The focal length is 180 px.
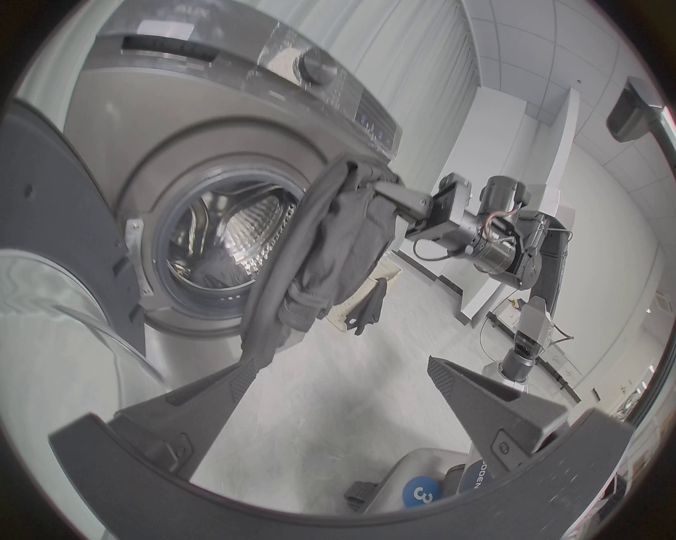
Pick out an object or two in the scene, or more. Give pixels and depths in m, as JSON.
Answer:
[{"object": "garment", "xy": [332, 239], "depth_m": 0.171}]

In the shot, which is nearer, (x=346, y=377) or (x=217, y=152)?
(x=217, y=152)

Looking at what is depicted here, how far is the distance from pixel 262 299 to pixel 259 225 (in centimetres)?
48.6

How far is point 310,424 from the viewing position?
47.4cm

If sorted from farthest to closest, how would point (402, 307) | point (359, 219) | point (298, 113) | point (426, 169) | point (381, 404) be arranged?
point (426, 169) > point (402, 307) > point (381, 404) > point (298, 113) > point (359, 219)

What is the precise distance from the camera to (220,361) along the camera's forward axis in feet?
1.45

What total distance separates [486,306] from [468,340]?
16.31 inches

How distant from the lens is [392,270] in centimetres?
103.5

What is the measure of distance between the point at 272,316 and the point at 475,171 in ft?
8.91

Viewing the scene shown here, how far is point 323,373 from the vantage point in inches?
26.05

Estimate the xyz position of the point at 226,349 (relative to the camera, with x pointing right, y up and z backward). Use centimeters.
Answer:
(-31.0, -22.2, -44.2)

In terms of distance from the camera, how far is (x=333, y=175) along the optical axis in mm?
170

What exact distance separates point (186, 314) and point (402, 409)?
82.0 centimetres

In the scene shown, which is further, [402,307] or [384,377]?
[402,307]

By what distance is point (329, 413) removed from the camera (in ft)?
1.73

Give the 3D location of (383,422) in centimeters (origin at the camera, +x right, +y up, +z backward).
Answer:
(17.4, -57.6, -55.5)

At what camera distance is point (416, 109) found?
1038 mm

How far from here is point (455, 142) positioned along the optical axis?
5.915ft
